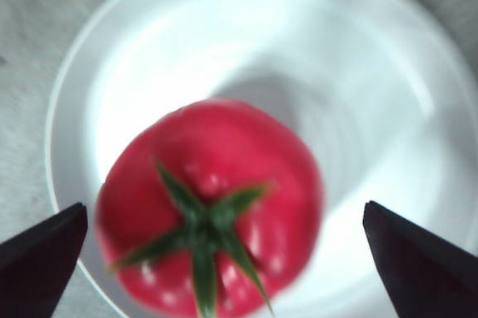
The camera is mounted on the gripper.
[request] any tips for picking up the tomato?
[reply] grip its sides gently, don't squash it
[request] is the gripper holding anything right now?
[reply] no, nothing yet
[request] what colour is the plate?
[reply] the plate is white.
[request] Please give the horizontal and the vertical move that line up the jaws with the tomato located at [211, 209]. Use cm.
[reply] Translate 0.5 centimeters left and 0.8 centimeters up.
